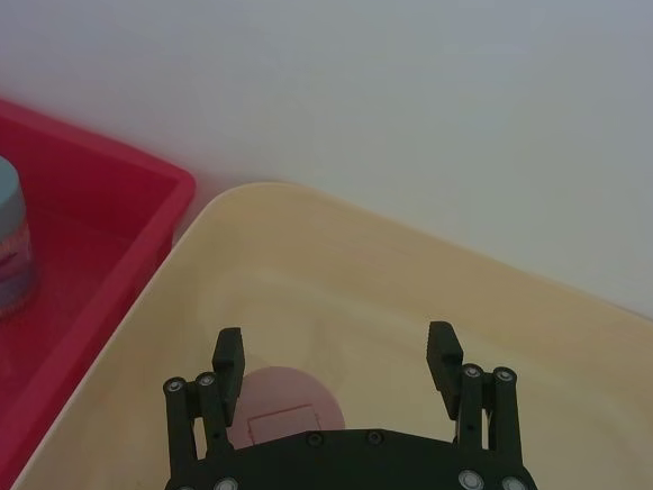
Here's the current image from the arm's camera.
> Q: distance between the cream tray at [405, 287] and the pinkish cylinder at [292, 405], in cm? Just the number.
15
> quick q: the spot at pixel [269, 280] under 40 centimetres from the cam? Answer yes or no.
yes
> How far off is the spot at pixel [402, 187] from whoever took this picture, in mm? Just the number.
265
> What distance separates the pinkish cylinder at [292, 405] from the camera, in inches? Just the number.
7
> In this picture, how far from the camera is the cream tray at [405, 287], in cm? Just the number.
30
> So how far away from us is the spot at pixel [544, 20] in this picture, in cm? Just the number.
19
